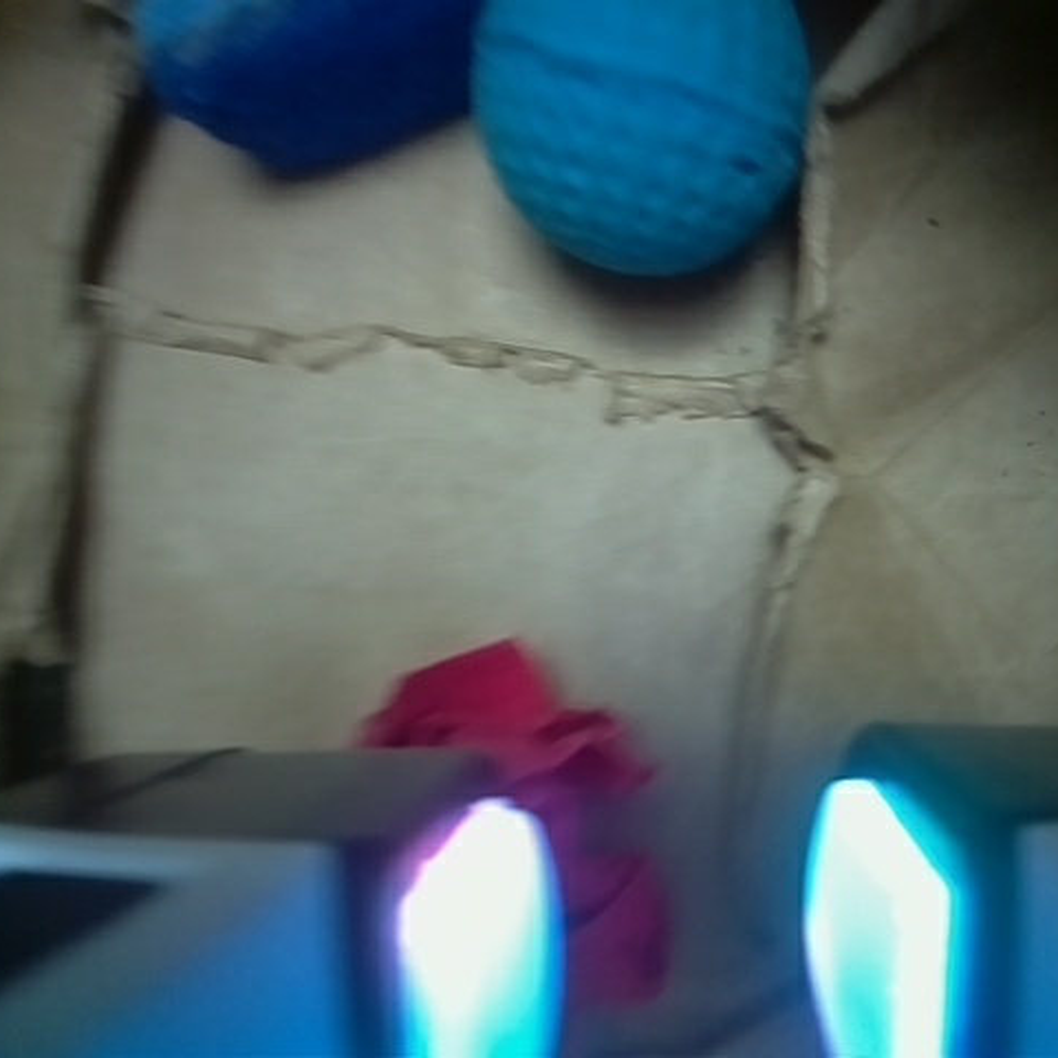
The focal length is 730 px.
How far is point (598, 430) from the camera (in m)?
0.109
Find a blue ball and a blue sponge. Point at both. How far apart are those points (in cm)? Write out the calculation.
Blue ball: pixel (642, 122), depth ≈ 7.3 cm
Blue sponge: pixel (305, 82), depth ≈ 8.7 cm
Gap across the image ≈ 4.5 cm
Depth gap = 8.7 − 7.3 = 1.4 cm
Distance = √(gap across the image² + depth gap²) = √(4.5² + 1.4²) = 4.7 cm
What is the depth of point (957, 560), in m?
0.109
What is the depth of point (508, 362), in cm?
10.8
